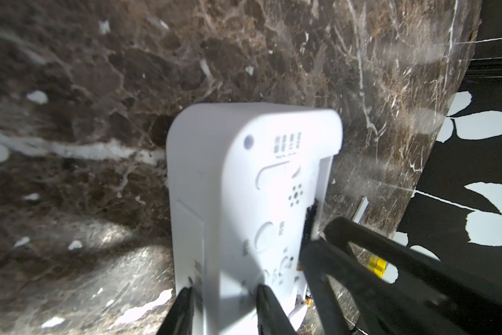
The gripper needs to line up with the white alarm at 238,195; what side-to-side move does that take? (in cm) Tell me briefly.

Maybe 0.5 cm to the right.

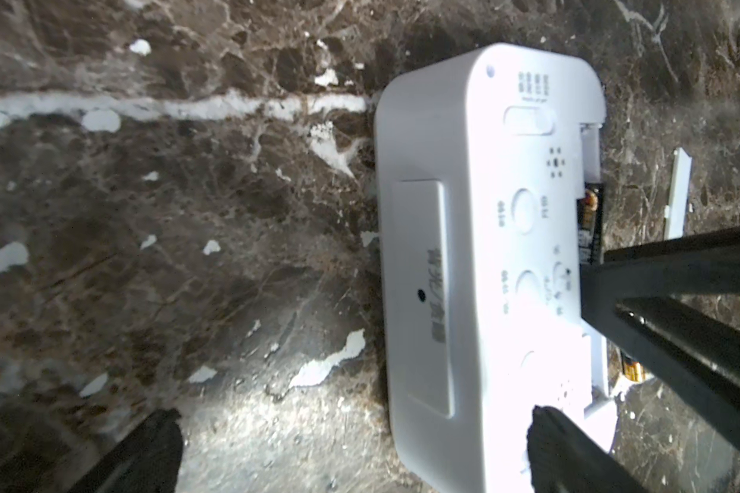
The gripper needs to line up with the alarm at 466,253; what side-to-side move does that take? (in cm) Tell me briefly.

Maybe 3.2 cm to the right.

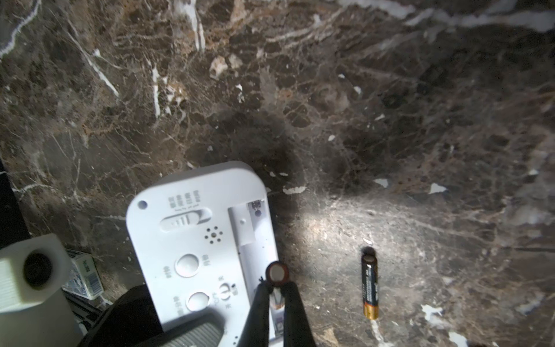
The gripper needs to line up with the small blue-patterned box at 85,278; what side-to-side move does that take? (in cm) Tell me briefly.

Maybe 29.2 cm to the left.

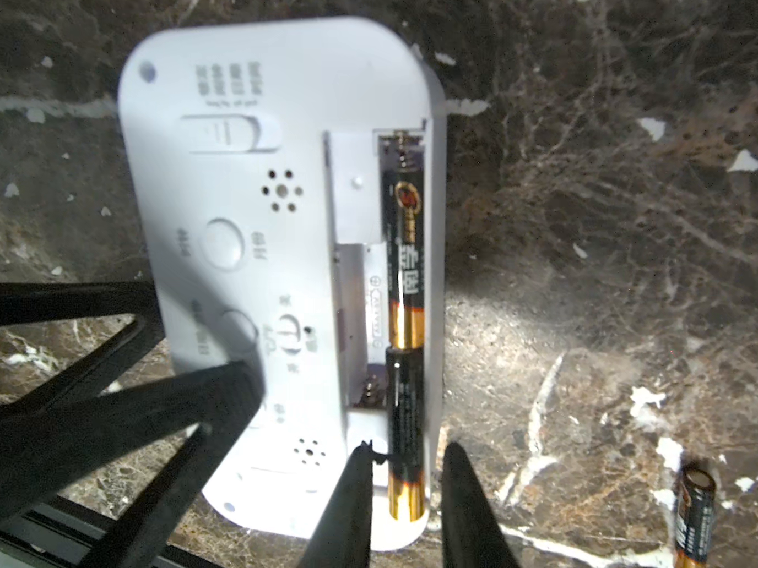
The gripper needs to line up with the white alarm at 281,181; what side-to-side move does that take? (in cm) Tell me briefly.

Maybe 2.9 cm to the left.

